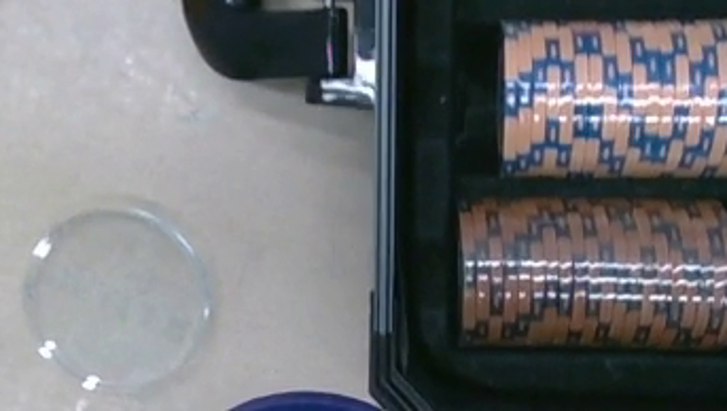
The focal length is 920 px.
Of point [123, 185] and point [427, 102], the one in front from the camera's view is point [427, 102].
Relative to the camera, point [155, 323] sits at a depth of 28.5 cm.
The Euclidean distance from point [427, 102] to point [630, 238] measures 6.1 cm.
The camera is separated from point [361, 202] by 28.1 cm.
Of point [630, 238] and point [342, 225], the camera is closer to point [630, 238].
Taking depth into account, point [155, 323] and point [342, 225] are 6.6 cm apart.
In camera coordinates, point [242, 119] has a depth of 28.2 cm.
